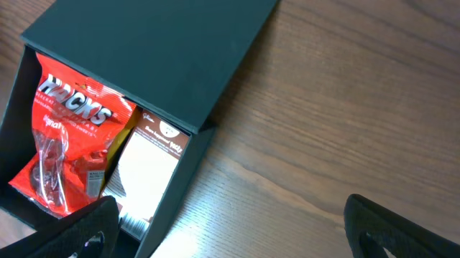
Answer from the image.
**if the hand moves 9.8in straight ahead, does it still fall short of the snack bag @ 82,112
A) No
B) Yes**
A

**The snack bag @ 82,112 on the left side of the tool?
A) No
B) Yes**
B

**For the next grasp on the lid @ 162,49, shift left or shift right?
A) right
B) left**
B

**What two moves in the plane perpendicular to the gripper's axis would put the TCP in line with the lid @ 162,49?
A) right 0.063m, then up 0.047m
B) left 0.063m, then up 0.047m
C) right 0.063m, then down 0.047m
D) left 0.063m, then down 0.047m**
B

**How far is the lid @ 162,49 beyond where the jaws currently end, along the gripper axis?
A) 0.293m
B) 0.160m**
B

